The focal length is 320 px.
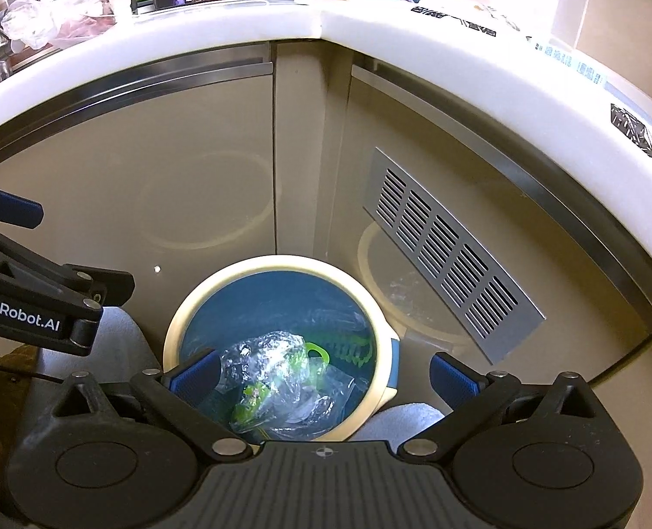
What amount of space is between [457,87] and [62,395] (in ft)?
0.784

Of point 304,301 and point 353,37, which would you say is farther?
point 304,301

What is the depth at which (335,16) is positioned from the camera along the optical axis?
24.0 cm

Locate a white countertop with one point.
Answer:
(459, 61)

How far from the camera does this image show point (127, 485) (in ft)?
0.123

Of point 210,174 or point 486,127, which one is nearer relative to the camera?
point 486,127

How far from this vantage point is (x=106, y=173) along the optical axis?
26.2cm

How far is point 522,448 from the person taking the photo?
48 millimetres

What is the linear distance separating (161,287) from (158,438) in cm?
40.3

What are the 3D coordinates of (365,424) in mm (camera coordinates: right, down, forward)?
(39, 160, 293)

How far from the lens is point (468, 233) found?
0.231 m

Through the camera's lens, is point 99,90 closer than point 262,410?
Yes

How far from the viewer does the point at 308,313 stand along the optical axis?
0.475m

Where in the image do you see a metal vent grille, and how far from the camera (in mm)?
(450, 264), 262 mm

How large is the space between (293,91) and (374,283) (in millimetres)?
255

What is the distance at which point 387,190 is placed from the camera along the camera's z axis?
31.7cm

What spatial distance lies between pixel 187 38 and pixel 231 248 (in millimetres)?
291

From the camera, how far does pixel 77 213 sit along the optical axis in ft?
0.869

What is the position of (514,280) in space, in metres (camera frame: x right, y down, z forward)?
(0.133, 0.010, 0.200)
